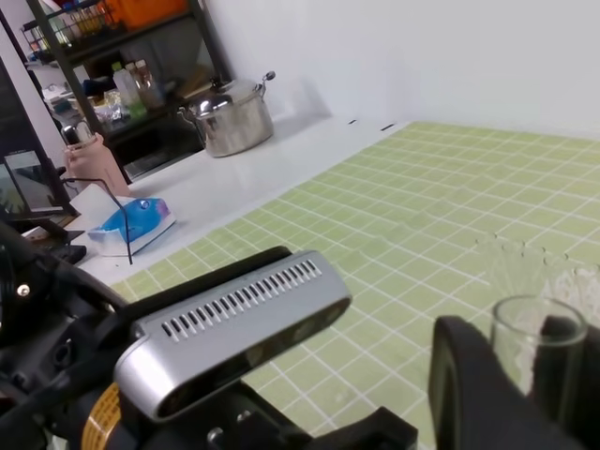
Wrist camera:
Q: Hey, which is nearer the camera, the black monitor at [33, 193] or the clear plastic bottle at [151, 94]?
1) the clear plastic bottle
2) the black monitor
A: 2) the black monitor
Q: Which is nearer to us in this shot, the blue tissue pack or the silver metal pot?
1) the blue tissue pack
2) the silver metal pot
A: 1) the blue tissue pack
